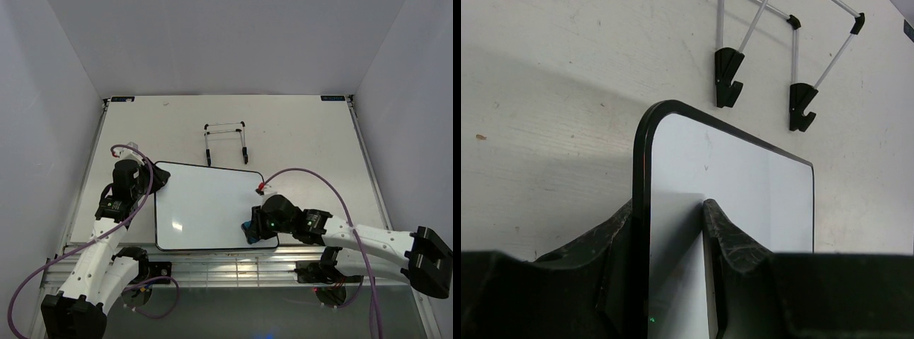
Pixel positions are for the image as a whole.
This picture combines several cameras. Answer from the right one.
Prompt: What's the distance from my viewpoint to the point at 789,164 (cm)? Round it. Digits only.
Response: 24

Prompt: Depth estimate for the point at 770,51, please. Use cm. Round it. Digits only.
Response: 42

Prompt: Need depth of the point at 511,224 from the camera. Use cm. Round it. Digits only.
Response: 24

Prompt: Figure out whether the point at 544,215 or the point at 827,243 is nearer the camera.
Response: point at 544,215

